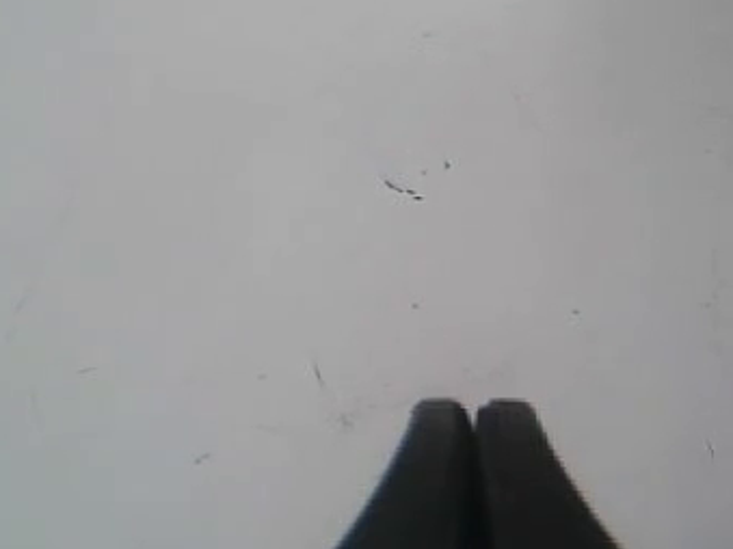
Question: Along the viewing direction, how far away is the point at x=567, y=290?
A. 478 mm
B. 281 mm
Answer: B. 281 mm

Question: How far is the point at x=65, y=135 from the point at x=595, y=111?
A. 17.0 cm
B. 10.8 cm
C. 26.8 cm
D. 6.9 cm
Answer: A. 17.0 cm

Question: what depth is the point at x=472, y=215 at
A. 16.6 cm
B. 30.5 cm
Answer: B. 30.5 cm

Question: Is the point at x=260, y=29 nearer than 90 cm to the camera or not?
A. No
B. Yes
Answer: B. Yes

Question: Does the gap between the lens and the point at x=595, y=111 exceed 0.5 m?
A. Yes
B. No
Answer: B. No

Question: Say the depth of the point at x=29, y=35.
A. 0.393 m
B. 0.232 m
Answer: A. 0.393 m

